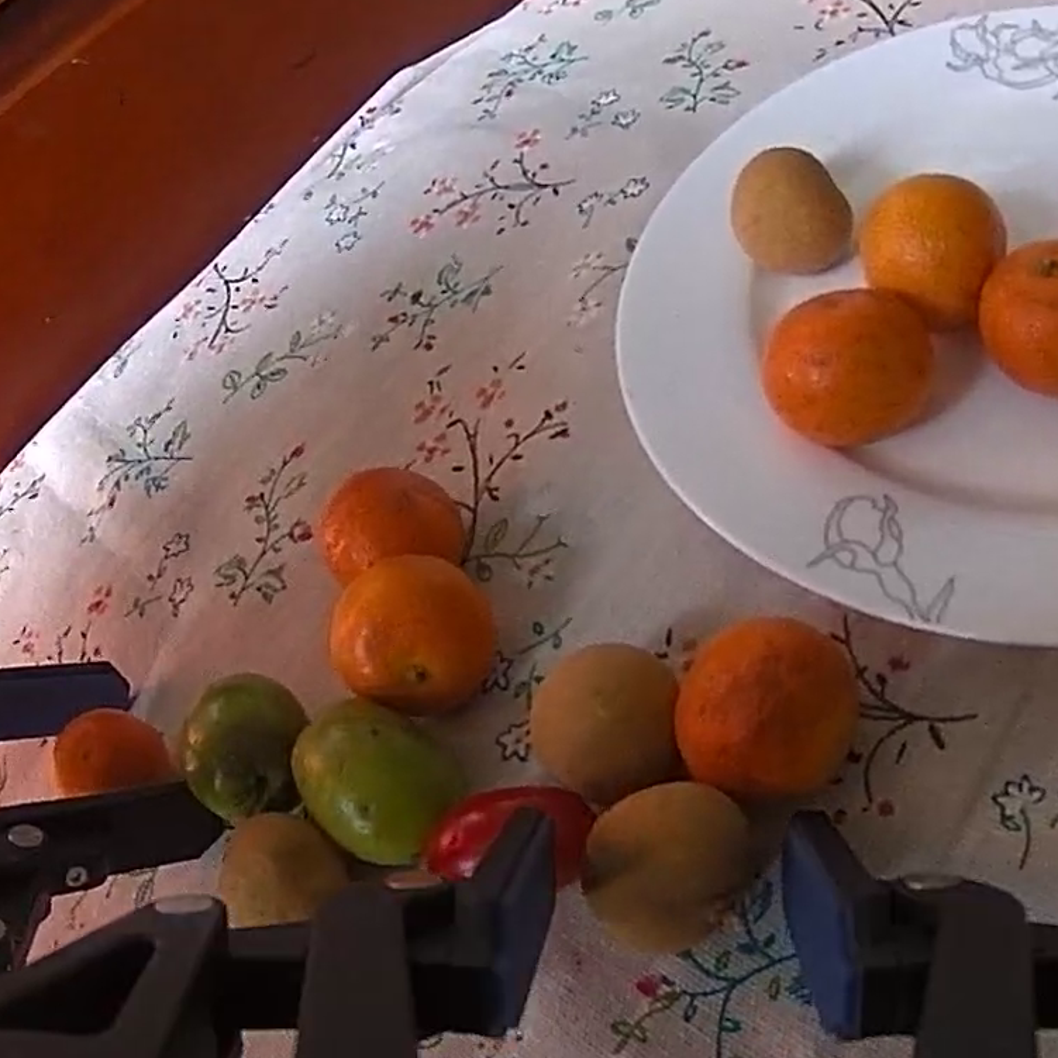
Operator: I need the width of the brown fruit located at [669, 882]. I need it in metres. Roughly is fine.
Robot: 0.03 m or so.
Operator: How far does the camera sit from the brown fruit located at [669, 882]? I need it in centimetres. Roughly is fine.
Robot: The brown fruit located at [669, 882] sits about 15 cm away.
